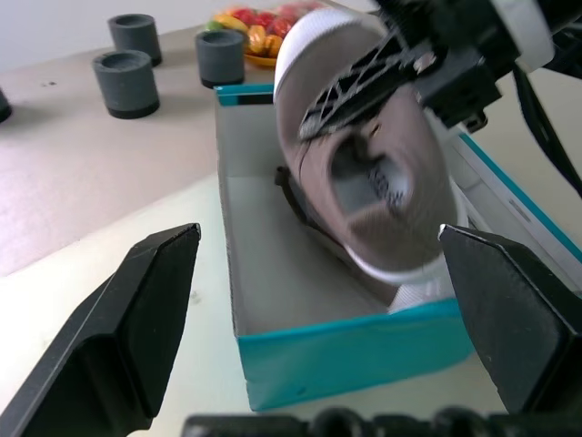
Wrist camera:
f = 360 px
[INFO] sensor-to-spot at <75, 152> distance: 38.3 cm
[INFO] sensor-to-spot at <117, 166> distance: 36.6 cm
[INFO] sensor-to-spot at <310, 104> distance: 19.9 cm
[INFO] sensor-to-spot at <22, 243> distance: 29.0 cm
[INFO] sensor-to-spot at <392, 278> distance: 16.5 cm
